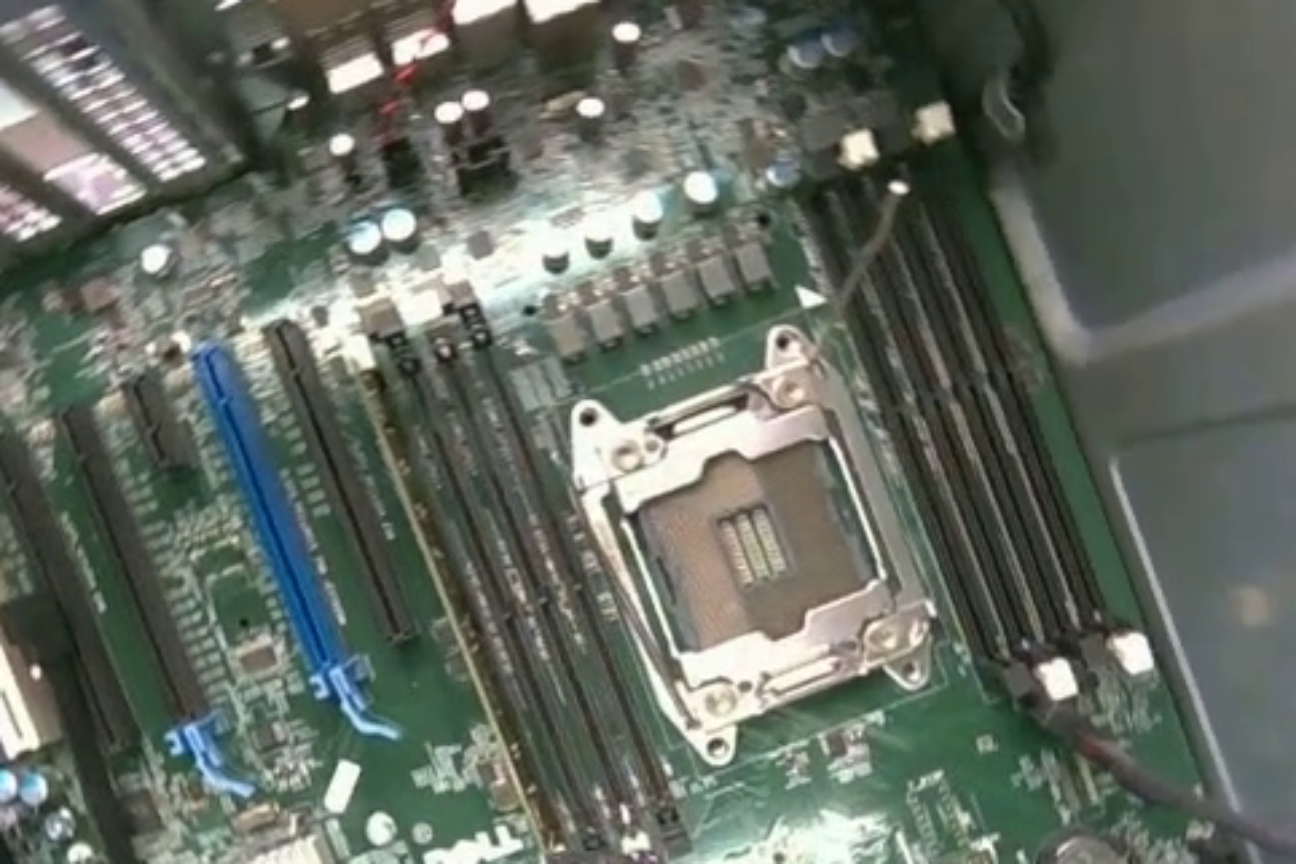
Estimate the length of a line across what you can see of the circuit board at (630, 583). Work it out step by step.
Physical size: about 23.6 cm
Opposite edges: (141, 852), (900, 435)
Size in pixels = sqrt((900 - 141)^2 + (852 - 435)^2) = 866 px
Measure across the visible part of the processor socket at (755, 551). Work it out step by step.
Physical size: about 8.4 cm
Opposite edges: (695, 397), (810, 692)
Size in pixels = sqrt((810 - 695)^2 + (692 - 397)^2) = 317 px
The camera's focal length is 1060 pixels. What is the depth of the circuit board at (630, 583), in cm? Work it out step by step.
Depth = focal length * physical size / size in pixels = 1060 * 23.6 / 866 = 28.9 cm
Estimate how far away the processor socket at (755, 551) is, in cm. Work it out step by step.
Depth = focal length * physical size / size in pixels = 1060 * 8.4 / 317 = 28.1 cm
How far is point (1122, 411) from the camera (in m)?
0.262
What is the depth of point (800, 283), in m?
0.282
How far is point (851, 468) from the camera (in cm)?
28.0
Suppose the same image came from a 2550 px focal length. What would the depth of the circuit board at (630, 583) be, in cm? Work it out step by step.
Depth = focal length * physical size / size in pixels = 2550 * 23.6 / 866 = 69.5 cm
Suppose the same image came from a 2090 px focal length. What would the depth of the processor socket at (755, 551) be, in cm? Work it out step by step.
Depth = focal length * physical size / size in pixels = 2090 * 8.4 / 317 = 55.4 cm
